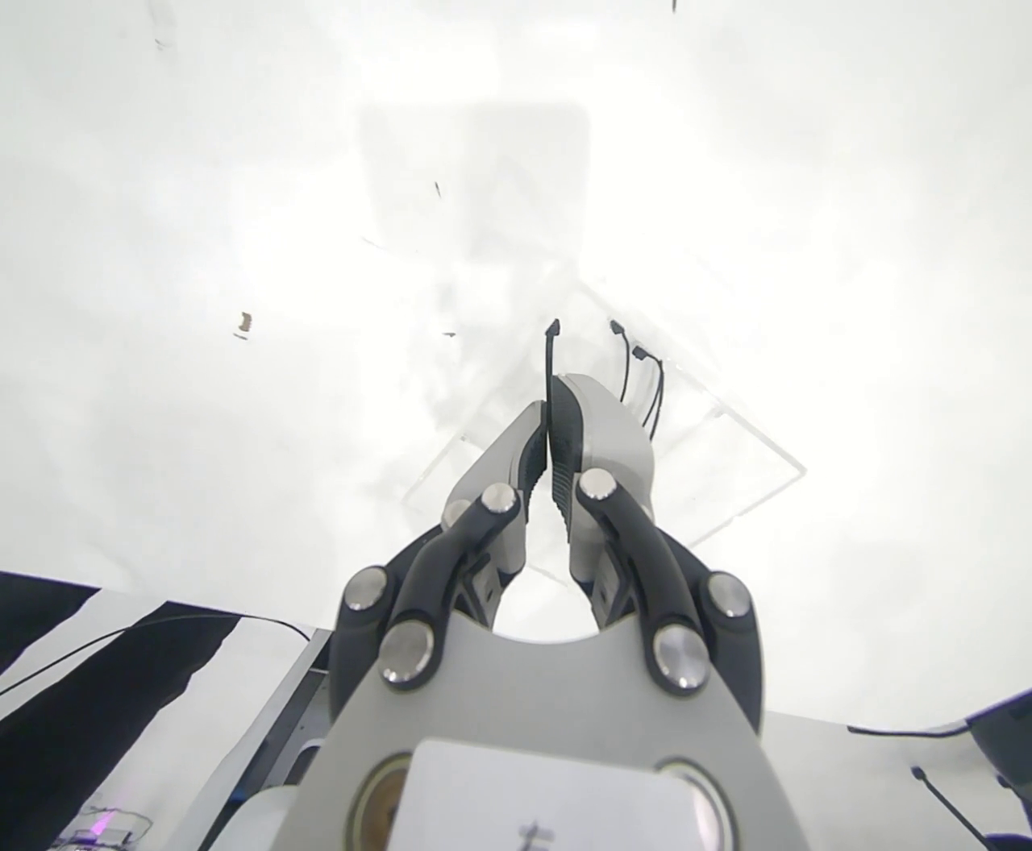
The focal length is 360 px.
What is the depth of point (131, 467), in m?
0.173
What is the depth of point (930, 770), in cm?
188.6
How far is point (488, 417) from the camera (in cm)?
15.5
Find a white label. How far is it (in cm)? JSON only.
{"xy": [468, 796], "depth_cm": 4.4}
